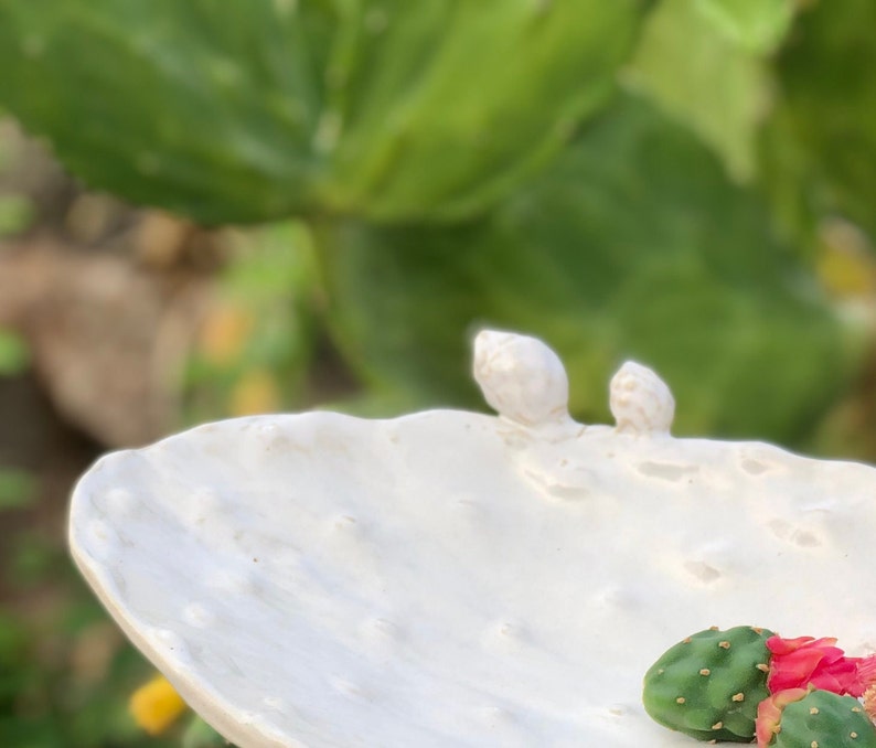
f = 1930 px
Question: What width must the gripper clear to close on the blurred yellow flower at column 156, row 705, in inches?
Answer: 1.0 inches or so.

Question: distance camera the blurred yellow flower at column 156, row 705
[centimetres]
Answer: It's roughly 91.5 centimetres from the lens.

